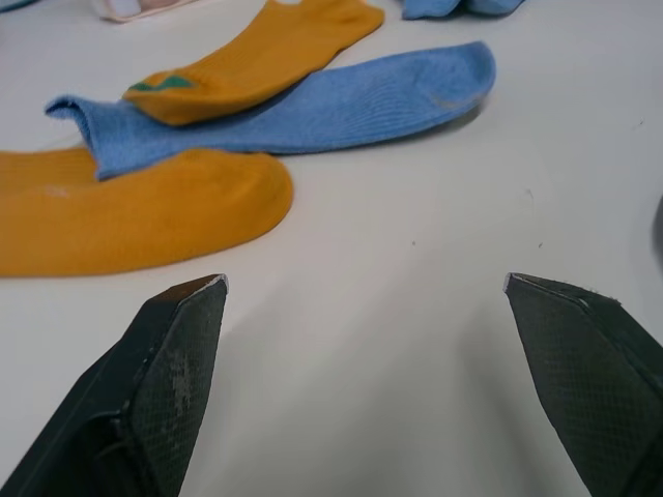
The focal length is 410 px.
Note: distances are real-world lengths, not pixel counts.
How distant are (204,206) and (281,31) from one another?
18.6cm

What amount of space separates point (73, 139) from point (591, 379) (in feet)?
0.77

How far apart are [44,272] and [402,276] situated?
5.02 inches

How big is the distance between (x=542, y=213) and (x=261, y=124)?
13.1 cm

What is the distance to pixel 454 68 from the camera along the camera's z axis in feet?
0.70

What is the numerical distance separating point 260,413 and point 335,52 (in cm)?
22.7

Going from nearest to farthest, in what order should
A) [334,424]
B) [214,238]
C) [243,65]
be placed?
[334,424], [214,238], [243,65]

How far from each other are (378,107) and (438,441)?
153mm

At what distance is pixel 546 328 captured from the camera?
8.2 centimetres

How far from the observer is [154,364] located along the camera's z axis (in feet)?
0.20

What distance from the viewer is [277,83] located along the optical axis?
0.22 meters

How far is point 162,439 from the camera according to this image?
0.208ft

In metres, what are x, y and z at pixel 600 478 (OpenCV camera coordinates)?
(0.044, 0.038, 0.067)

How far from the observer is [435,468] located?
9.8 cm

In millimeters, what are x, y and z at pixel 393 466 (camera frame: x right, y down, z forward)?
(15, 53, 99)

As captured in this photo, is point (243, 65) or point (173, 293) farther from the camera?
point (243, 65)

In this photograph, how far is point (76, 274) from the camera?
147mm

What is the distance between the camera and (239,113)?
0.21 m

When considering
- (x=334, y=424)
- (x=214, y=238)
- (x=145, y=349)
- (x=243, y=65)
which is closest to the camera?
(x=145, y=349)

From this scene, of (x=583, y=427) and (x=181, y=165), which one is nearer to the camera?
(x=583, y=427)

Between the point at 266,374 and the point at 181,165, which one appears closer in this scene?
the point at 266,374

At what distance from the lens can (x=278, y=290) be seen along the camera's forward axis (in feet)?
0.45

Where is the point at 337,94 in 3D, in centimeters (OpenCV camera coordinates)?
(0.3, -8.0, 21.3)
